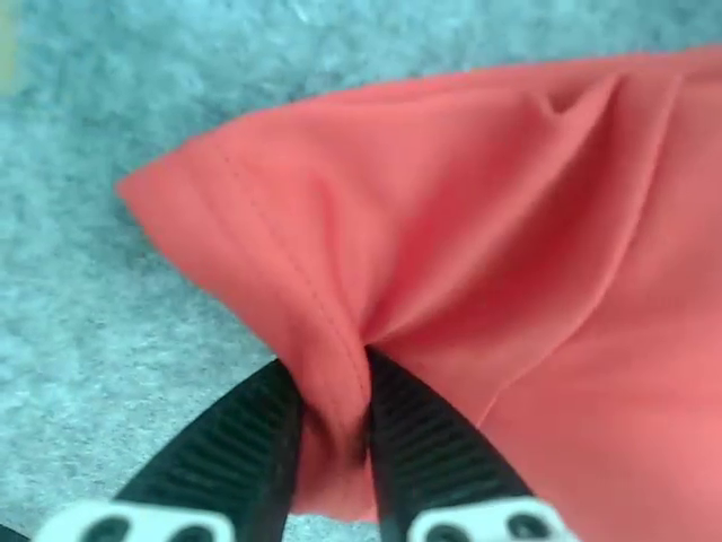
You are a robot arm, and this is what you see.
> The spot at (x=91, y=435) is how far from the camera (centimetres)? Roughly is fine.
14
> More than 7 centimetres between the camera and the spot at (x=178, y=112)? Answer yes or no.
yes
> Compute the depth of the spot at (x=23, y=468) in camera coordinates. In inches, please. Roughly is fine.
6
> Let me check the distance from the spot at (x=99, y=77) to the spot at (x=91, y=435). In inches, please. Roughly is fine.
4
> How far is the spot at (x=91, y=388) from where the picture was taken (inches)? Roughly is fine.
5
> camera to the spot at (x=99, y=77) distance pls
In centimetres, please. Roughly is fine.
9
